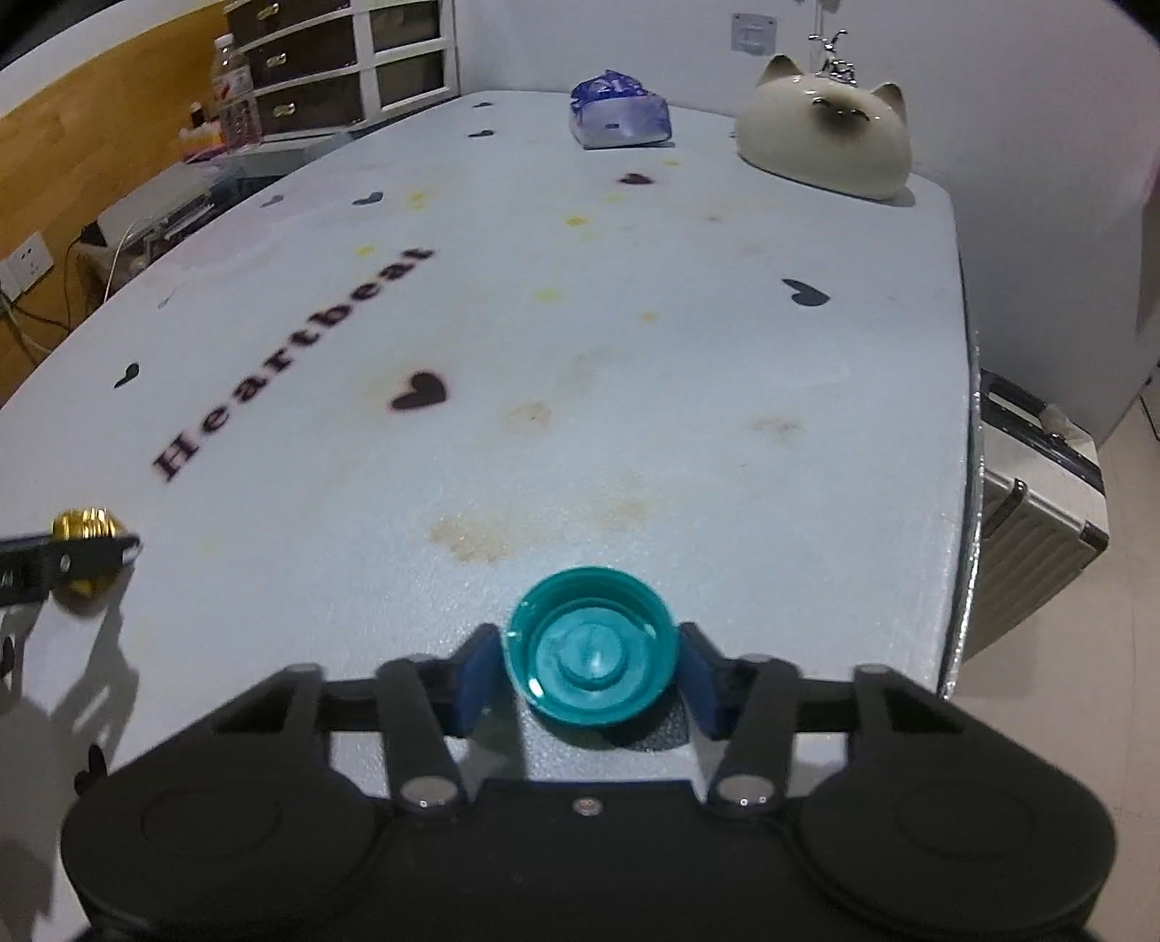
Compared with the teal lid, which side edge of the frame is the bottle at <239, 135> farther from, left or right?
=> right
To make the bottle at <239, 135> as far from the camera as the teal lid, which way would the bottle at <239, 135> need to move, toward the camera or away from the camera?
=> toward the camera
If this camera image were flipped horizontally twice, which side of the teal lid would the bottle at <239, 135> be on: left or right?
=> left
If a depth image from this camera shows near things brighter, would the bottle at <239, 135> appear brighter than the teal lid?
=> no
